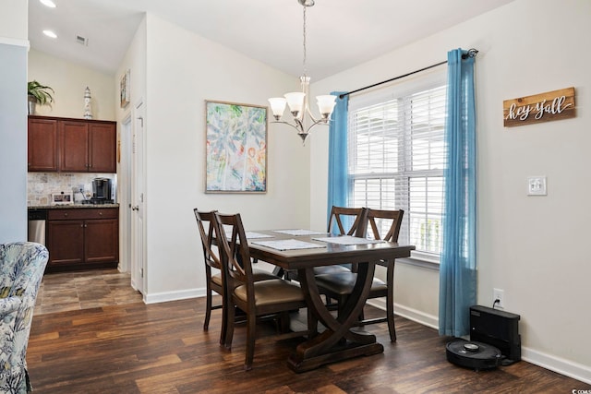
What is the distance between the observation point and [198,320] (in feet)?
12.0

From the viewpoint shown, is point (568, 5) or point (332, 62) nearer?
point (568, 5)

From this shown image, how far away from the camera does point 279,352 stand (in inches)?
115

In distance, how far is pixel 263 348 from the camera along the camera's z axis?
301 centimetres

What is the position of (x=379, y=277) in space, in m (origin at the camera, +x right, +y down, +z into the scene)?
(0.82, 0.79, 4.12)

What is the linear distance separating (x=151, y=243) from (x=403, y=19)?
3171mm

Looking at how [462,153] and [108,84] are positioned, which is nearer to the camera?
[462,153]

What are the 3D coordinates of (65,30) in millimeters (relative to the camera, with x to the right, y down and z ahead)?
(-2816, -2031, 5113)

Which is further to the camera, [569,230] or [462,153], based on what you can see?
[462,153]

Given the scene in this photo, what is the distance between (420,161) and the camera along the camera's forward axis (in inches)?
145

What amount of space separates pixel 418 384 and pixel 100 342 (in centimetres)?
228

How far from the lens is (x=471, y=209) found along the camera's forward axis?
3090mm

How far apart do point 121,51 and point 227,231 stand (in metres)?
2.87

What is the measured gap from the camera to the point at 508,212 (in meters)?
2.93

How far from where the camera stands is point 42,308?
13.2 ft

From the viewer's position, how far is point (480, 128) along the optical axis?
312cm

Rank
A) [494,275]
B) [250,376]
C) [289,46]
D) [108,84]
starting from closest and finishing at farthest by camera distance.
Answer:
1. [250,376]
2. [494,275]
3. [289,46]
4. [108,84]

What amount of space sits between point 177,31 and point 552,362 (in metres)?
4.37

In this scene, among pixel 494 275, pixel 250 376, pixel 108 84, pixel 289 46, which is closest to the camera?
pixel 250 376

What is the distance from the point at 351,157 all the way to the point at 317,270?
60.3 inches

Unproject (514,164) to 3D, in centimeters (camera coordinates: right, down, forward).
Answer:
(151, -22, 289)

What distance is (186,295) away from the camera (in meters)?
4.47

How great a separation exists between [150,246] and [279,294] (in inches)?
81.5
